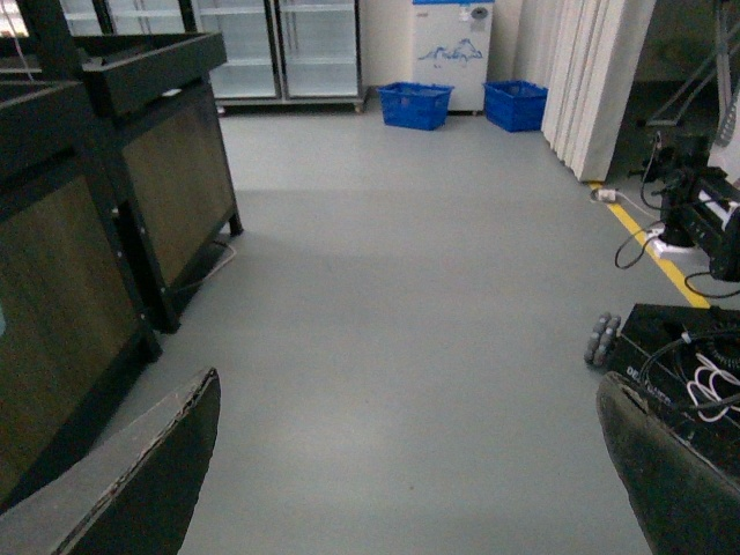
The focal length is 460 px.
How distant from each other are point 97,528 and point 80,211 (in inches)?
44.34

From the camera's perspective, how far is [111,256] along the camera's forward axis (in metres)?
1.106

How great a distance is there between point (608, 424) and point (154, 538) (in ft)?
0.291

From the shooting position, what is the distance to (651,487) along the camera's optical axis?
83 millimetres

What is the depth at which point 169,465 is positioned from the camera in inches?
3.07

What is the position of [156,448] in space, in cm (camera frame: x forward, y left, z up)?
(7.4, 3.5, -2.7)

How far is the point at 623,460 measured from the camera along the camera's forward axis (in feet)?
0.294

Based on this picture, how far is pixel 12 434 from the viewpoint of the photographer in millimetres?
813

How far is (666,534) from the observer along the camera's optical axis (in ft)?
0.261

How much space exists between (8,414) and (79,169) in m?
0.515

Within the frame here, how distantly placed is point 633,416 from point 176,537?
88mm

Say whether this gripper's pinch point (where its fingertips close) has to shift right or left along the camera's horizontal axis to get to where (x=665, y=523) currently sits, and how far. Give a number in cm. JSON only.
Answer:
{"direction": "right", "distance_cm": 4.4}

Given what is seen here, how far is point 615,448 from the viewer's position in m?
0.092

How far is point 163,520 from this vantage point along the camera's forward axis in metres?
0.078

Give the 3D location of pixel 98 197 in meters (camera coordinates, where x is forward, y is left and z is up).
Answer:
(1.045, 0.621, 0.197)

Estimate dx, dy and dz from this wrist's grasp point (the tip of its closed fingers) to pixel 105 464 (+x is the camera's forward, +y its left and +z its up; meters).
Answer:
(-0.030, 0.049, -0.005)

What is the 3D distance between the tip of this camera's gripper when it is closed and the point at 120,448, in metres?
0.055

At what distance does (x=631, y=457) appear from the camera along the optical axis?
0.286 ft

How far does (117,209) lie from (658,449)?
1.290 metres

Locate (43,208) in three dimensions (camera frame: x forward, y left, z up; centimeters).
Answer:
(89.7, 64.4, 14.6)
